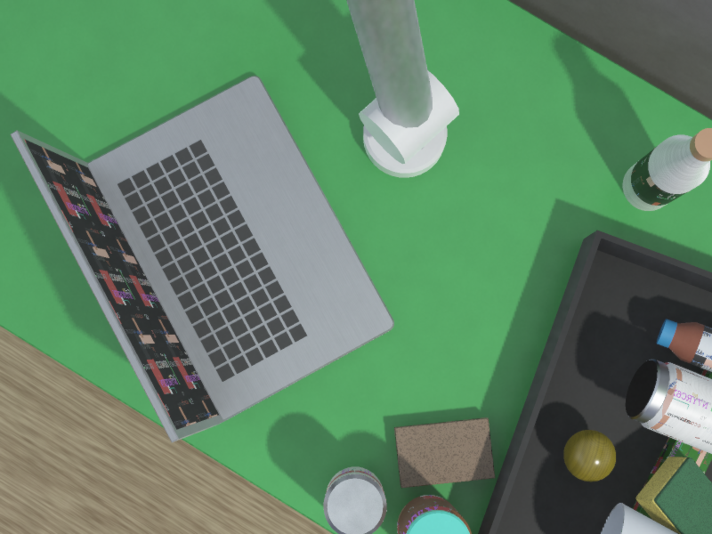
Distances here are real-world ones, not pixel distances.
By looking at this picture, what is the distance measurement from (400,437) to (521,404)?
148mm

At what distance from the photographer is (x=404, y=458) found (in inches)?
49.43

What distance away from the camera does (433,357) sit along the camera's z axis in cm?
129.3

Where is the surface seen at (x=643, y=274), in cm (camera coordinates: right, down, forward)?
(33.6, 0.9, 130.1)

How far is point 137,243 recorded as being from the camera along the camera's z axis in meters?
1.295

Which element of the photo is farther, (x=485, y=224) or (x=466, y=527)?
(x=485, y=224)

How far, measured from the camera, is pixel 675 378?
116.9 cm

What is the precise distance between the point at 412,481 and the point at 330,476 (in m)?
0.096

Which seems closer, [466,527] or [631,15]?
[466,527]

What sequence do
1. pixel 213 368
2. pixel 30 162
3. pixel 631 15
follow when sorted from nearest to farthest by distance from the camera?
pixel 30 162 → pixel 213 368 → pixel 631 15

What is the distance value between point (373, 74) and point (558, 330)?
0.374 metres

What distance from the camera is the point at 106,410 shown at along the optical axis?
2086 mm

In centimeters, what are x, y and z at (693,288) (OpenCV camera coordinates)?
(39.5, 2.6, 130.0)

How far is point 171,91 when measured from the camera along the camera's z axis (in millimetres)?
1327

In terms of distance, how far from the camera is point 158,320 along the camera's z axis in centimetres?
123.0

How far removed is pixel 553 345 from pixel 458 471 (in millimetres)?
177

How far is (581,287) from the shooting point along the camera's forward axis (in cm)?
122.7

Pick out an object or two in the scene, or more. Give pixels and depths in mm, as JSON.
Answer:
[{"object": "laptop", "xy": [212, 256], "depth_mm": 1292}, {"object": "box", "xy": [444, 452], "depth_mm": 1256}]
